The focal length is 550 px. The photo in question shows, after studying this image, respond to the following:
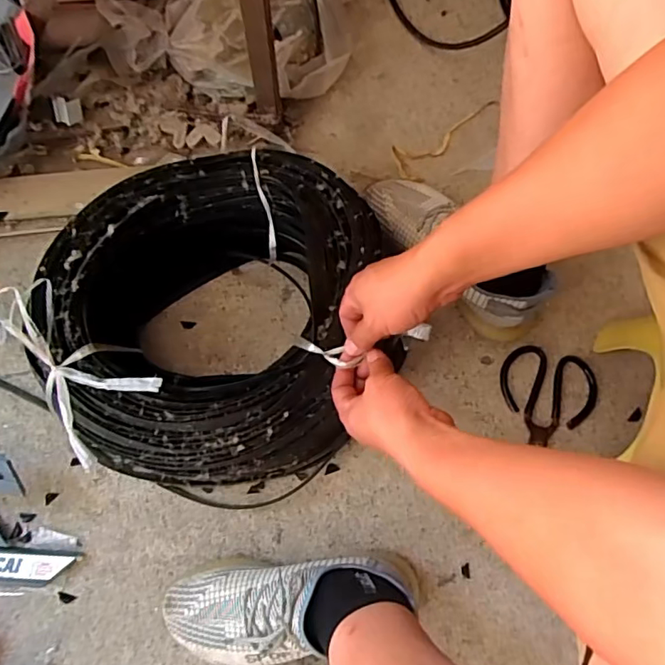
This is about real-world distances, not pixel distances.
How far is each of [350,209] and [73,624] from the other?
586mm

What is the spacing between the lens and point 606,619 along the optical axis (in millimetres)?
255

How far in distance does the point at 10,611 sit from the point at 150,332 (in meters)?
0.370

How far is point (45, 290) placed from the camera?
59.1cm

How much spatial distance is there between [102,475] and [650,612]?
2.044 feet

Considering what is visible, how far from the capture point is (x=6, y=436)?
703 millimetres

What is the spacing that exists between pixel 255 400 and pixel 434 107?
0.542 metres

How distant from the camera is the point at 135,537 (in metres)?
0.671

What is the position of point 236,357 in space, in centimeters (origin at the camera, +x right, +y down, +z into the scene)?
(-12.9, 3.3, 72.8)

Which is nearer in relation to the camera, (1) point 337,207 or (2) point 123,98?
(1) point 337,207

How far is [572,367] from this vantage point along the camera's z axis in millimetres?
727

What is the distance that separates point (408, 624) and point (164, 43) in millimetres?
786

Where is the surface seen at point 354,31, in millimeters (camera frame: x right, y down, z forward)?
(34, -472, 858)

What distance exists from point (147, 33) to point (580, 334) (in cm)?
72.9

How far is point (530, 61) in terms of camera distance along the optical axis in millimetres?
445

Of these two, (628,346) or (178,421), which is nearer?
(178,421)

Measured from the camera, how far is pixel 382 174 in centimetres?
79.6

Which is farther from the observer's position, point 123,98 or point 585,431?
point 123,98

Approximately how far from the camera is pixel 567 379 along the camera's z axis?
72.7 centimetres

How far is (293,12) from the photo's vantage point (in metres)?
0.822

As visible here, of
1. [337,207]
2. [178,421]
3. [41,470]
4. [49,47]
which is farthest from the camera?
[49,47]

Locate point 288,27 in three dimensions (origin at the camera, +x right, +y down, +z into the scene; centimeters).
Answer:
(-6.7, -45.6, 81.7)

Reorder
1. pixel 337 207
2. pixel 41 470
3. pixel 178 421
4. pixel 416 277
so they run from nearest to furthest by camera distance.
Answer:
pixel 416 277, pixel 178 421, pixel 337 207, pixel 41 470
